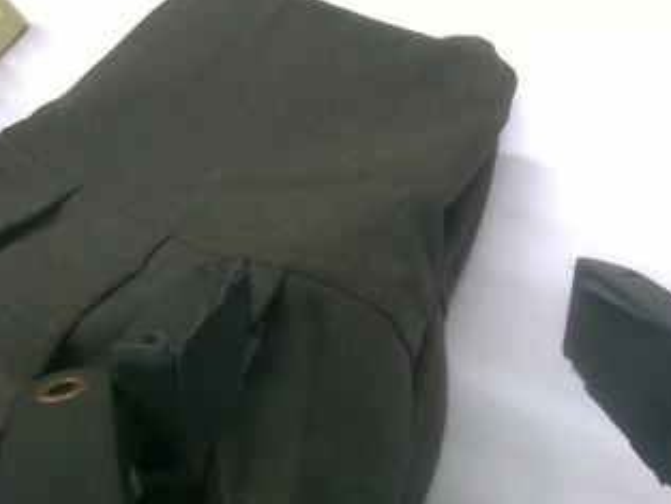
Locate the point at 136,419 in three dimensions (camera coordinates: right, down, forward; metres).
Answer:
(-0.028, 0.023, 0.067)

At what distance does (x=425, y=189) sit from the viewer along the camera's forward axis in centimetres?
13.4

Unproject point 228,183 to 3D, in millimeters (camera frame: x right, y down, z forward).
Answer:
(-37, -24, 166)

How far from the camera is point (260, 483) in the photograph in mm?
97

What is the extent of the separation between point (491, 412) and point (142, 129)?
0.551ft

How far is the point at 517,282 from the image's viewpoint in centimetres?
18.1

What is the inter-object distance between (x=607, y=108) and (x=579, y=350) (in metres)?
0.165

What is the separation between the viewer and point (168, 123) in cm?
18.4

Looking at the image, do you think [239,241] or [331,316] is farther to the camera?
[239,241]

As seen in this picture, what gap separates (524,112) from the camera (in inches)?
8.43

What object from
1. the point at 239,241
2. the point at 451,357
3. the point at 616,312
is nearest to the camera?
the point at 616,312

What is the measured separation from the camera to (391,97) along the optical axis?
0.174 m

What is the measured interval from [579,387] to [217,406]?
0.137m

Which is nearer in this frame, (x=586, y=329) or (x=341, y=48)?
(x=586, y=329)

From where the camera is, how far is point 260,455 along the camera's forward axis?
0.099 m

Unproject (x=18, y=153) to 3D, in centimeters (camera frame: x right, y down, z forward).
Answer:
(-11.9, -3.7, 18.2)

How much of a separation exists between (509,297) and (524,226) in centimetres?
3.2

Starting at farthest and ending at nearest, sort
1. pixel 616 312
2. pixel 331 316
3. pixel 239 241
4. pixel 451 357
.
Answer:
1. pixel 451 357
2. pixel 239 241
3. pixel 331 316
4. pixel 616 312

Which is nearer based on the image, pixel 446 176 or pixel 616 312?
pixel 616 312

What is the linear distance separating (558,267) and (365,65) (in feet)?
0.362

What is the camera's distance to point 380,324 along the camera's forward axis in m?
0.107

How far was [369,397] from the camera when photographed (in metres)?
0.099
